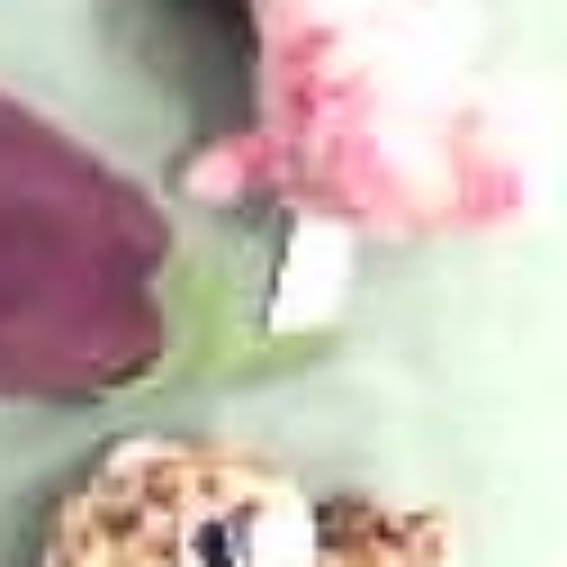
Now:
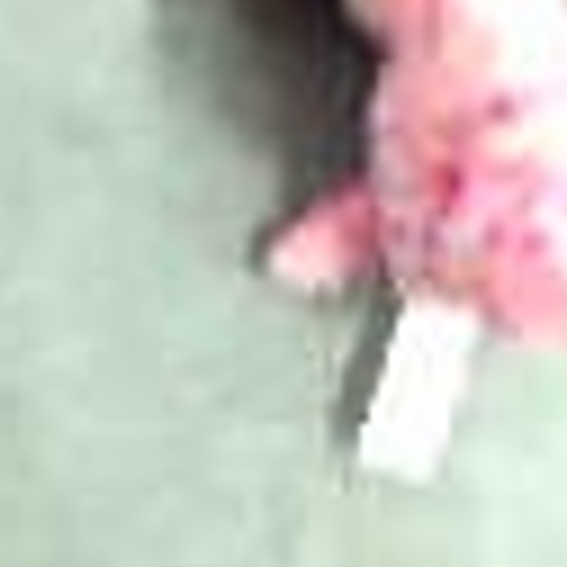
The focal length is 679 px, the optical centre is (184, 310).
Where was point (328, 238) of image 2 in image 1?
[227, 161]
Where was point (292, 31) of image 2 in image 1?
[203, 8]
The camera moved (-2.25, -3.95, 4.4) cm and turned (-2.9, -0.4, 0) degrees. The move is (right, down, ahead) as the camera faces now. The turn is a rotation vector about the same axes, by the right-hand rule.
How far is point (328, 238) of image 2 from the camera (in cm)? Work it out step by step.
Match in image 1: (227, 161)
Lens distortion: small
Corrected for the turn = (227, 161) rotated by (2.9, 0.4, 0) degrees = (232, 124)
Disparity in y = 124 - 238 = -114 px
Pixels from centre = 124 - 310 = -186 px
Depth = (focal length * move down - pixels from centre * move ahead) / disparity = (679 * (-3.95) - (-186) * 4.4) / (-114) = (-2682.05 - (-818.4)) / (-114) = -1863.65 / (-114) = 16.3 cm
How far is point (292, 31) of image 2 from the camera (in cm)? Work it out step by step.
Match in image 1: (203, 8)
Lens distortion: too large to triangulate
Depth by eye: about 17.0 cm
